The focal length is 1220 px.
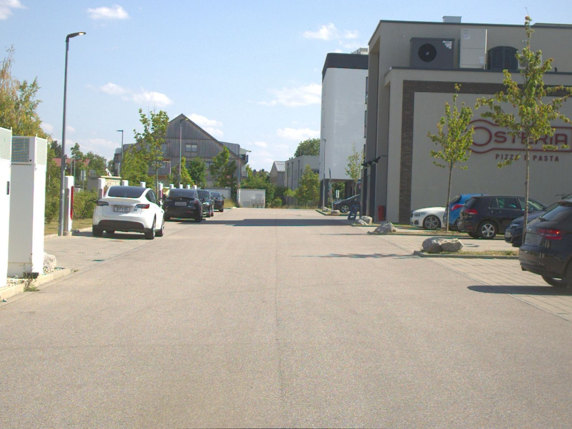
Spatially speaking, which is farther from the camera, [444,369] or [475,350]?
[475,350]

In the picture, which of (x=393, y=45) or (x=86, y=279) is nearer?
(x=86, y=279)

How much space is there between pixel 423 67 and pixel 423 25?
4.23 meters

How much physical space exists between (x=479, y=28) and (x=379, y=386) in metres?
48.1

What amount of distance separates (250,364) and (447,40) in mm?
46944

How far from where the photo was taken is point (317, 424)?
8096 millimetres

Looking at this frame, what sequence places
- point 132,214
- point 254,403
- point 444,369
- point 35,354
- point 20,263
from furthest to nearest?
1. point 132,214
2. point 20,263
3. point 35,354
4. point 444,369
5. point 254,403

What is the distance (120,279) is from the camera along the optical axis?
2076cm

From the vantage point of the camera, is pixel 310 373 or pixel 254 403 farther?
pixel 310 373

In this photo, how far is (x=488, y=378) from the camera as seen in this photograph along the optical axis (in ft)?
33.0

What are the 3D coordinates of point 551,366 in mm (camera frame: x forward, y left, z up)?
(10824, -2339, -1330)

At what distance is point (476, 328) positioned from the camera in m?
13.2

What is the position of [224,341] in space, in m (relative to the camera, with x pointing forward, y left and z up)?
(12.09, 0.61, -1.25)

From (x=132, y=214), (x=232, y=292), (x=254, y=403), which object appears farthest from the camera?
(x=132, y=214)

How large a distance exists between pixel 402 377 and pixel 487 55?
4748 centimetres

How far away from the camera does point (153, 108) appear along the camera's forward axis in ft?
214

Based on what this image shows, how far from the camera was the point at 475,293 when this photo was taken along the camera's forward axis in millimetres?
17667

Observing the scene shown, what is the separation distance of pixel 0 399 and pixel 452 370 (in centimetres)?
377

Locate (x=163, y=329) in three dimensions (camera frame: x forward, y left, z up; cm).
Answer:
(1321, 132, -124)

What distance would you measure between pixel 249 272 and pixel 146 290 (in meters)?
4.40

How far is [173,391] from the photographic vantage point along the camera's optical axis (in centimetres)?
925

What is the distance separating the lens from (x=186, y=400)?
8.93m

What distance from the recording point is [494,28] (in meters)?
57.7
